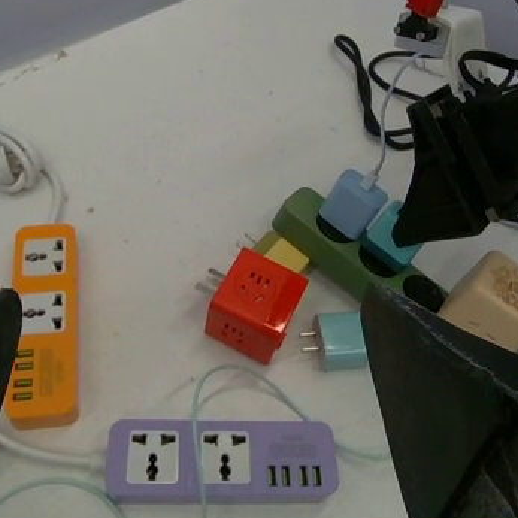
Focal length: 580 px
<question>Calling sorted(objects, key=lambda o: o.y) on pixel coordinates with y pointing down, which is last, the orange power strip seen at [44, 384] or the beige cube adapter seen at [499, 302]?</question>
<answer>The orange power strip.</answer>
<question>Would moving the beige cube adapter seen at [499, 302] leftward in the camera view bring it horizontally closer to the orange power strip seen at [44, 384]?</question>
<answer>Yes.</answer>
<question>Suppose someone at the camera is told the beige cube adapter seen at [499, 302] is leftward of the orange power strip seen at [44, 384]. Were they told the truth?</question>
<answer>No.</answer>
<question>Looking at the front of a transparency of this image, is the teal plug seen at [339, 335] on the right or left of the red cube socket seen at [256, 299]?</question>
<answer>Right.</answer>
<question>Which side of the frame should the arm head for if it wants to avoid the teal plug seen at [339, 335]: right or left?</question>
<answer>Left.</answer>
